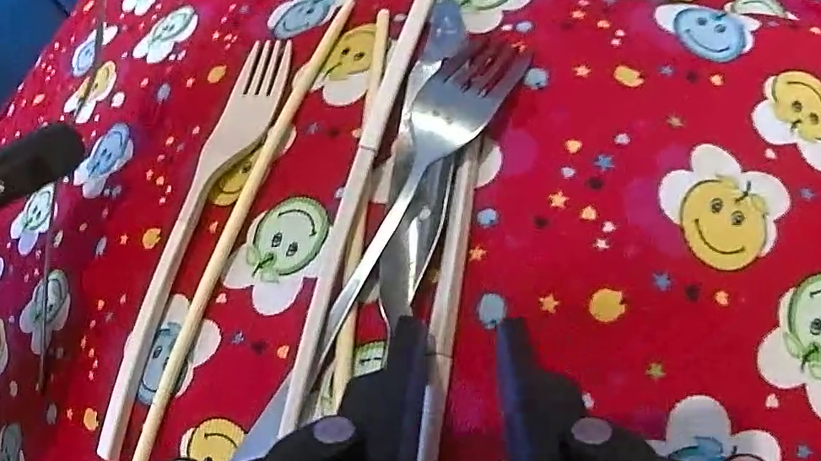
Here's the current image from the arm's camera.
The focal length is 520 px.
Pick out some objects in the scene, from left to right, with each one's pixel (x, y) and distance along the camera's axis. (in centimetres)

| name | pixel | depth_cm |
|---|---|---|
| wooden chopstick | [345, 340] | 13.4 |
| metal fork | [456, 104] | 14.9 |

